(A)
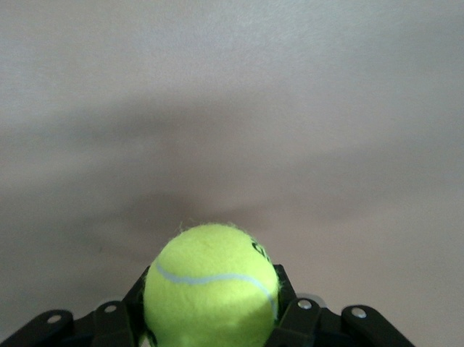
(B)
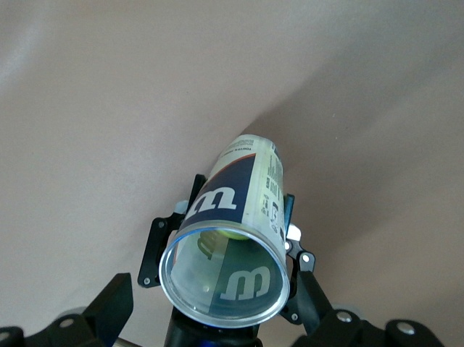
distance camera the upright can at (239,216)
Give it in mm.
About 179 millimeters
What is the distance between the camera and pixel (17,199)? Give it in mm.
About 426 millimeters
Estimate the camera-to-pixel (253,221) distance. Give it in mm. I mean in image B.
About 177 millimeters
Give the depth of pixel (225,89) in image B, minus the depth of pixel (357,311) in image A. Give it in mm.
222 millimeters
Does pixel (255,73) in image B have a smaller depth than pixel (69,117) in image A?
No
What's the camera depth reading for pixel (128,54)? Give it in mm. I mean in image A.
About 210 millimeters
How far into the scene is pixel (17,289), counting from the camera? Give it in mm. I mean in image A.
About 284 millimeters
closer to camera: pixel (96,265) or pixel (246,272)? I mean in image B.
Pixel (246,272)
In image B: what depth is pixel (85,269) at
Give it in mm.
About 467 millimeters
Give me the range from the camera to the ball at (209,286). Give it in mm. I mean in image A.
About 107 millimeters
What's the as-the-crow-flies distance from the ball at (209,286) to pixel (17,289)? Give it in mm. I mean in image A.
About 286 millimeters
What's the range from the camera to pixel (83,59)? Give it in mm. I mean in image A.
About 210 millimeters
